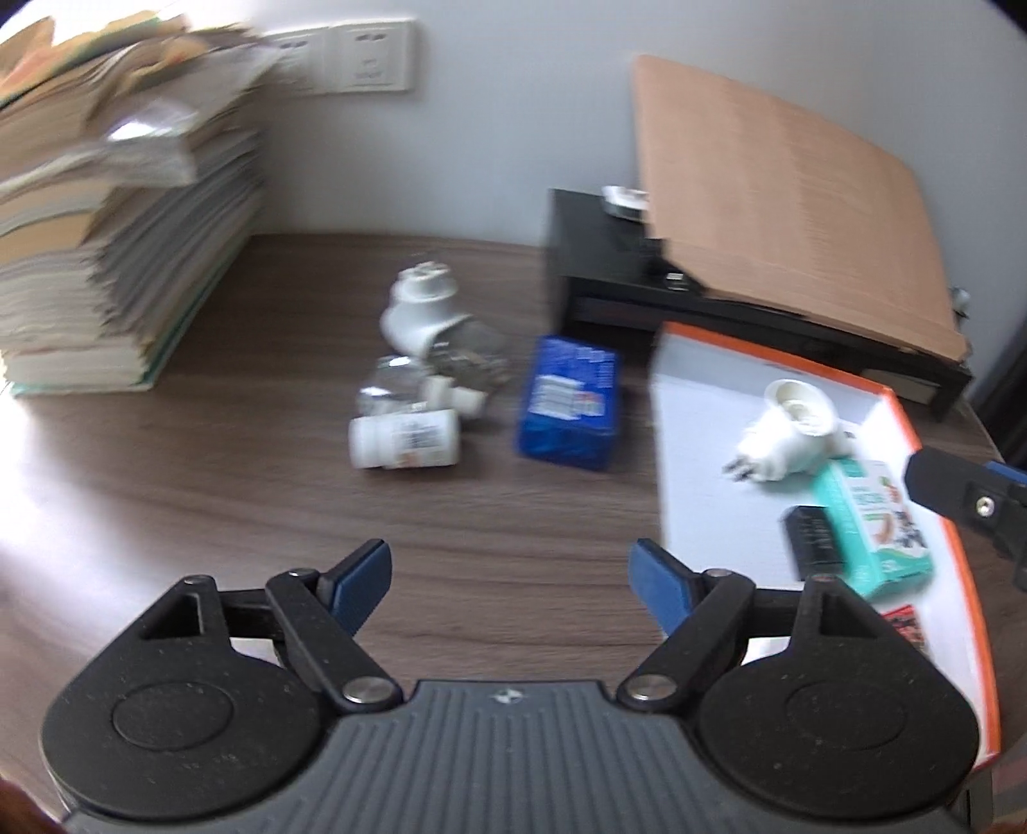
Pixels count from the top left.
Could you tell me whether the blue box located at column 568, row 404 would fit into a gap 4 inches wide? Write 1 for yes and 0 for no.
1
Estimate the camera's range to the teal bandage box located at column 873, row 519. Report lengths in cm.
25 centimeters.
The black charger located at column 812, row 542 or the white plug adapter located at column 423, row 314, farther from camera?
The white plug adapter.
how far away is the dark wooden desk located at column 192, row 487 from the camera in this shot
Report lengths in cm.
25 centimeters.
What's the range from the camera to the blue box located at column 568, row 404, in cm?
29 centimeters.
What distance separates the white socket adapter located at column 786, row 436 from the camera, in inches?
11 inches.
